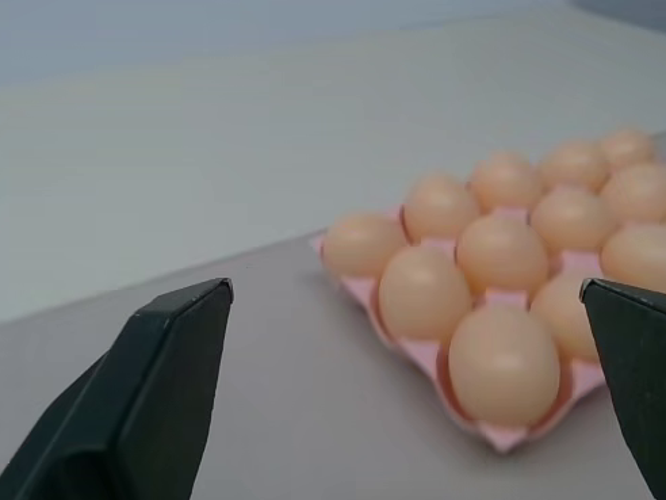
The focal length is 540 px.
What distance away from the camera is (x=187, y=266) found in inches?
11.35

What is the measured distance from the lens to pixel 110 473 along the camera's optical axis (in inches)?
2.38

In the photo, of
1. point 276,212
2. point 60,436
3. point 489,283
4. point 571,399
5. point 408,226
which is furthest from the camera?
point 276,212

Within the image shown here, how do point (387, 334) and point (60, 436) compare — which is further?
point (387, 334)

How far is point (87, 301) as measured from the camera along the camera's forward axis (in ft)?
0.877

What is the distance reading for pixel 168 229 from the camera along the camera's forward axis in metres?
0.318

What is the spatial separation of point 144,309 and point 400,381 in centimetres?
15.8

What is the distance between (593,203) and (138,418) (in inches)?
9.22

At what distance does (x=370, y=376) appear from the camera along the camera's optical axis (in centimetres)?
22.4

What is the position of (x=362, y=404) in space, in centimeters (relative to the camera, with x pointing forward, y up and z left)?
(21.1, -6.2, -1.2)

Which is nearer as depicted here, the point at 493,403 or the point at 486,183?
the point at 493,403

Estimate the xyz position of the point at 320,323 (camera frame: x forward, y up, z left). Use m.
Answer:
(0.250, -0.034, 0.006)

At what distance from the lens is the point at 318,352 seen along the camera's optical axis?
235 mm

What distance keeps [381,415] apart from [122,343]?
151 mm

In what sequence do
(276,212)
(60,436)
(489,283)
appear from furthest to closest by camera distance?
(276,212), (489,283), (60,436)

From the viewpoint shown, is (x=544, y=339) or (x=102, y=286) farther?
(x=102, y=286)

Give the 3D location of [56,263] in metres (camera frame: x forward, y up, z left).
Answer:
(0.293, -0.008, 0.150)

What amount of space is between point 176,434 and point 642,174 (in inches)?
10.78

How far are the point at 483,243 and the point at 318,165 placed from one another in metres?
0.176

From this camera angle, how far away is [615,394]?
0.295 ft

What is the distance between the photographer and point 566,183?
28.9cm

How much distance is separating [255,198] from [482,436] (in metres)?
0.209

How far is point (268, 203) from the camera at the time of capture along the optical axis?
0.339 metres
